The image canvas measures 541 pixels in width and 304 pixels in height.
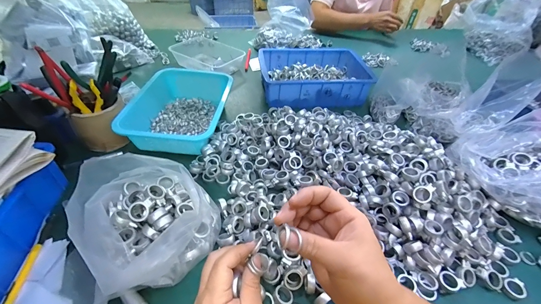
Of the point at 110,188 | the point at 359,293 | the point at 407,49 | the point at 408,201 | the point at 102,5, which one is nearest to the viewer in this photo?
the point at 359,293

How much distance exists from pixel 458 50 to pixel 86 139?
1.139m

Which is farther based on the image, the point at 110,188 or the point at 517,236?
the point at 517,236

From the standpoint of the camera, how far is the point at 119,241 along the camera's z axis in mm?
302

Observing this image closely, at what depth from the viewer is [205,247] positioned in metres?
0.346

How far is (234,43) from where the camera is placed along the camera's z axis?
3.154ft

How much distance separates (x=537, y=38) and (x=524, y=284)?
3.103 feet

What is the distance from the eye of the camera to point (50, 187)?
1.308 ft

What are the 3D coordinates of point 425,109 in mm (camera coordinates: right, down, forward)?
(368, -101, 586)

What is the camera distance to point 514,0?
0.826 m

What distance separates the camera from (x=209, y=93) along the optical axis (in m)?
0.668

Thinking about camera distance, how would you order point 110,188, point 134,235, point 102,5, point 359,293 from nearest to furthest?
point 359,293 < point 134,235 < point 110,188 < point 102,5

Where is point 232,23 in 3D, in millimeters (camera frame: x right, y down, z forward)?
(-380, -1295, 2503)

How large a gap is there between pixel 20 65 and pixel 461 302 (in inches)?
33.93

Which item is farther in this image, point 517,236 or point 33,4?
point 33,4

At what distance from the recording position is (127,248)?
0.995 ft

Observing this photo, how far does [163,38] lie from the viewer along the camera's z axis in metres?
0.966

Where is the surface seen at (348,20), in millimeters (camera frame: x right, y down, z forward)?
(316, -532, 999)

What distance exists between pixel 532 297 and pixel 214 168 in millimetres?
514

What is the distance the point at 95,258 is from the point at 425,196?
1.509 ft

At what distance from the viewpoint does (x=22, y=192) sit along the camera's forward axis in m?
0.345

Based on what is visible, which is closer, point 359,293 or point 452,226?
point 359,293

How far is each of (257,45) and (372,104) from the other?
48.0cm
